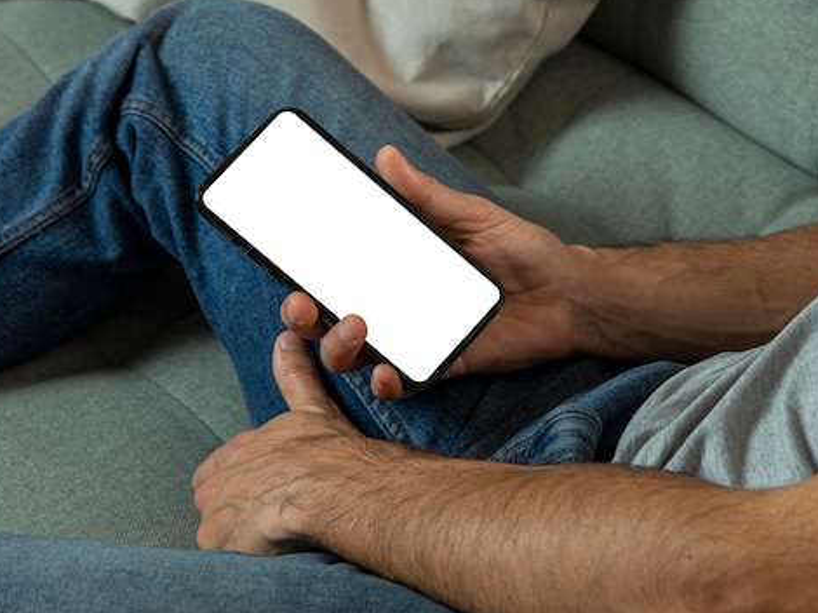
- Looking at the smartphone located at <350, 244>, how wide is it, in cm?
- Just about 6.3 centimetres.
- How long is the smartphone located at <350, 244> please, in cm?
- It's 14.2 centimetres long.
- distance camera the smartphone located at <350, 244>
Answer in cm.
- Around 93.4 centimetres.
